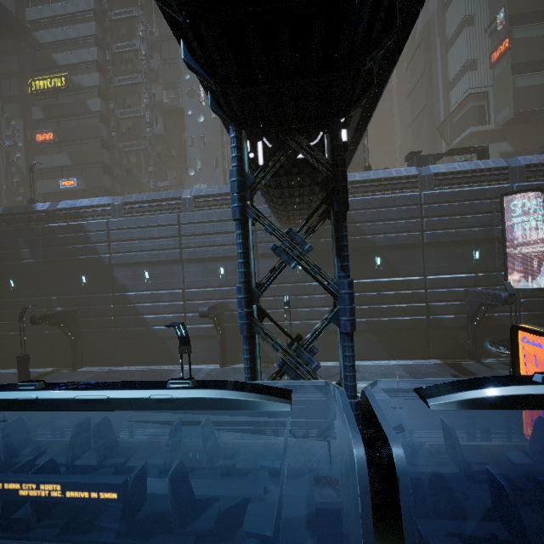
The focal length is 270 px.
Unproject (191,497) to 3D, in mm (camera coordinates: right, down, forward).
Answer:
(-1190, 3345, 4031)

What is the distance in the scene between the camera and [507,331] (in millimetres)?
18938

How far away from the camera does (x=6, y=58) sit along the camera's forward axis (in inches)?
1390

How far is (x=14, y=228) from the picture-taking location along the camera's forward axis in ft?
75.1

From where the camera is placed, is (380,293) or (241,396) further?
(380,293)

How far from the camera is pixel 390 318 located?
64.4 ft

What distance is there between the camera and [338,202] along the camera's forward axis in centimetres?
668

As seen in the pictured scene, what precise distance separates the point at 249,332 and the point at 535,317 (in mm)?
21916

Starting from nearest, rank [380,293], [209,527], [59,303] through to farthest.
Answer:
[209,527] → [380,293] → [59,303]

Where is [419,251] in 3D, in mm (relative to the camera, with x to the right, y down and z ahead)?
(10581, -1494, 19516)

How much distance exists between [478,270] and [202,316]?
756 inches

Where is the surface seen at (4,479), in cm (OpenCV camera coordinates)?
(-350, 272, 356)

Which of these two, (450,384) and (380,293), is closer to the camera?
(450,384)

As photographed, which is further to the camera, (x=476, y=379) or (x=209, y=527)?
(x=476, y=379)

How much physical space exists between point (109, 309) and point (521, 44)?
55.4 m

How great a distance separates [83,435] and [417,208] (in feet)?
69.6

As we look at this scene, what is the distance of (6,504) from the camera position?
399cm

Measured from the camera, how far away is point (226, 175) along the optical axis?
3538 centimetres

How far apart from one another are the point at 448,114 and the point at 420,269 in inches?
1462

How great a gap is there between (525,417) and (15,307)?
32965mm

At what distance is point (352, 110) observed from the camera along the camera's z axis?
5.65 m

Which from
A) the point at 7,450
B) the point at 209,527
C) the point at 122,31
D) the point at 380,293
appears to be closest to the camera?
the point at 209,527

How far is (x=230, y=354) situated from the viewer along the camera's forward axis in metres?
21.1
